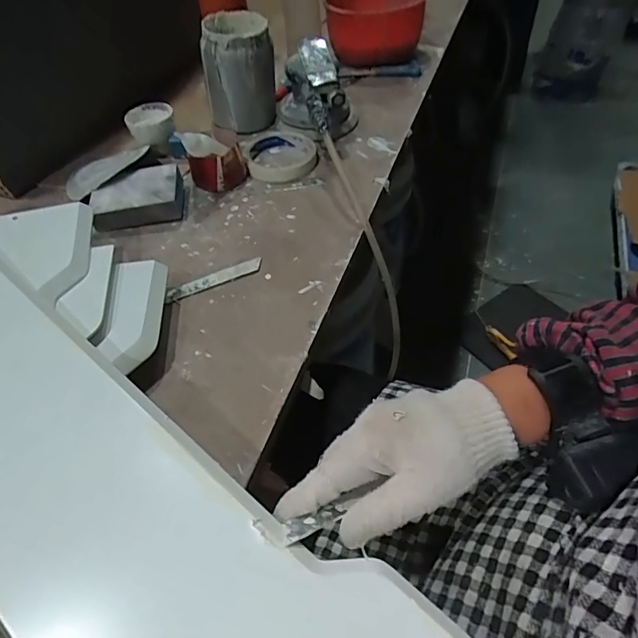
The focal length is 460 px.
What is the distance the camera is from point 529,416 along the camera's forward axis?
286 millimetres

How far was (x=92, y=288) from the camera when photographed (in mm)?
394

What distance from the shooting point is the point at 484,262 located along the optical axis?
1688 mm

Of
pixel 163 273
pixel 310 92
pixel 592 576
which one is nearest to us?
pixel 592 576

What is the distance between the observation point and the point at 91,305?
38.2 cm

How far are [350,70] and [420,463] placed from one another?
2.247 ft

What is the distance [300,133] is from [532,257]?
1439 millimetres

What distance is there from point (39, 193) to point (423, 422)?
56.6 centimetres

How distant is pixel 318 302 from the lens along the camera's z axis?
0.437 meters

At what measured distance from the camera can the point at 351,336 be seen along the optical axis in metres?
0.774

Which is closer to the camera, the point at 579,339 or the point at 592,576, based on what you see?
the point at 592,576

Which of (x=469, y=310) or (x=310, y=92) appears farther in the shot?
(x=469, y=310)

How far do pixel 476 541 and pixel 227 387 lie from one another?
21.8cm

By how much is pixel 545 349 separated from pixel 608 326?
0.150ft

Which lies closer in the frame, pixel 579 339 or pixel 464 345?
pixel 579 339

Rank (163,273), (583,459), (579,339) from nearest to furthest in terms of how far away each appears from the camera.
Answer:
1. (583,459)
2. (579,339)
3. (163,273)

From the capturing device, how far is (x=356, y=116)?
0.662 m

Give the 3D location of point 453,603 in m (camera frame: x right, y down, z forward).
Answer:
(0.085, 0.181, 0.289)

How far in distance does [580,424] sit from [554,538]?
0.234ft

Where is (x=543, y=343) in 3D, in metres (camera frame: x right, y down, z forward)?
(0.160, 0.018, 0.323)

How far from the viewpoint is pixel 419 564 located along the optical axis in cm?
35.7

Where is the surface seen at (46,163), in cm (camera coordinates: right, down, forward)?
(-62.2, -35.4, 104.1)

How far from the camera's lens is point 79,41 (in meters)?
0.774
